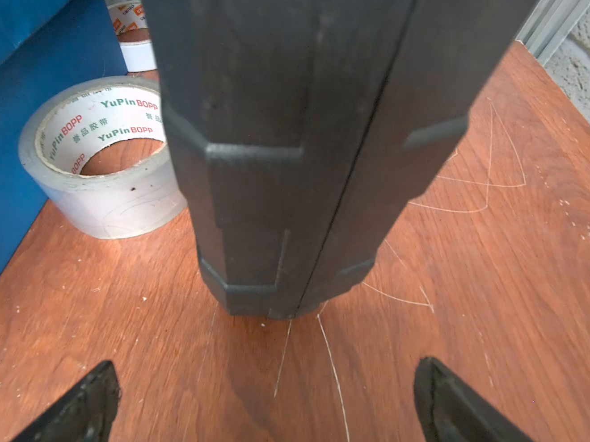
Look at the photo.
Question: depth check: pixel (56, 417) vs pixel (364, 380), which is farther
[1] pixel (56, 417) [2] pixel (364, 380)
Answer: [2]

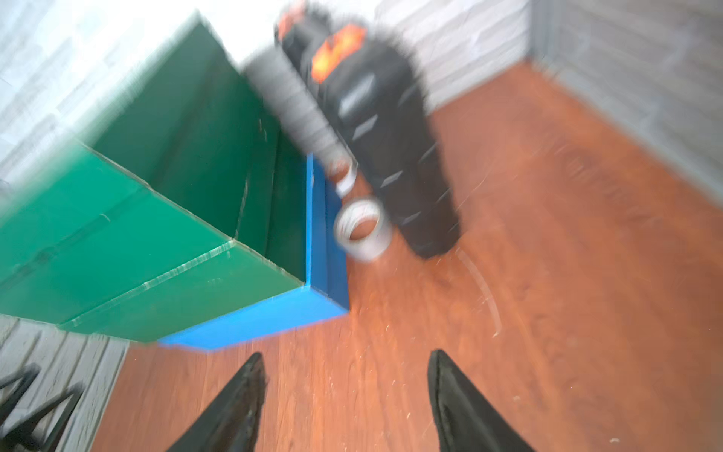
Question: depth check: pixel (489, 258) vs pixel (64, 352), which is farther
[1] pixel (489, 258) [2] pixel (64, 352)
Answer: [2]

